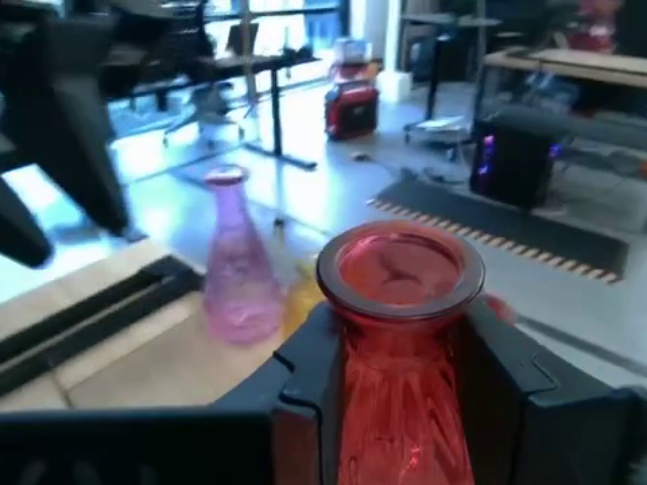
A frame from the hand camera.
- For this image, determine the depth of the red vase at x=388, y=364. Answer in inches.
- 3.6 in or so.
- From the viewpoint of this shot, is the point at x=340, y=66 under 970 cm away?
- Yes
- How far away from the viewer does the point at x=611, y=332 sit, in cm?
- I'd estimate 180.0 cm.
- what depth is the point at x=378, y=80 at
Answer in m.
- Roughly 4.632 m.
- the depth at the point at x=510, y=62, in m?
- Looks like 2.666 m.
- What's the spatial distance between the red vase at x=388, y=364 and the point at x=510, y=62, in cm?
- Best guess: 305.5 cm.
